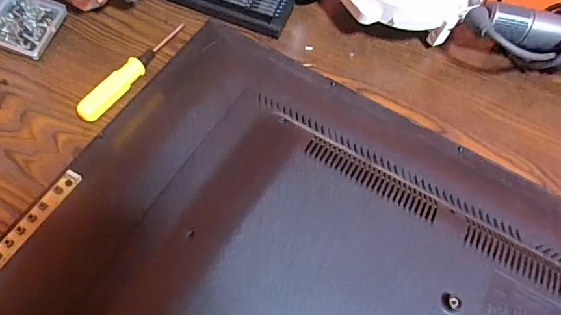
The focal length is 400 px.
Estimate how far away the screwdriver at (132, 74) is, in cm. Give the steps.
Edge pixels: (80, 118), (183, 23)
Actual size across the line of sight: about 14.2 cm
Size in the image = sqrt((183 - 80)^2 + (118 - 23)^2) = 140 px
Distance from the camera = focal length * actual size / size in the image = 400 * 14.2 / 140 = 40.6 cm
